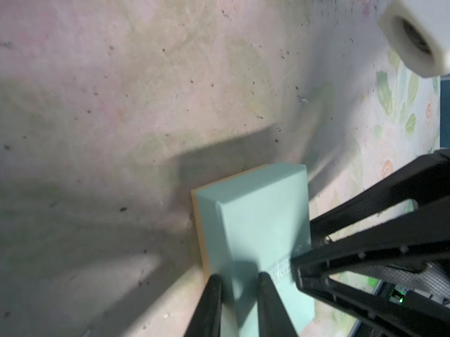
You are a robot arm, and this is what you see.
Looking through the wrist camera, the vertical separation between the gripper's forward line and the mint-green lift-off lid box seen at 252,209 is 28 mm up.
Measured along the approach axis, the fingertips are short of the mint-green lift-off lid box seen at 252,209 by 6 mm.
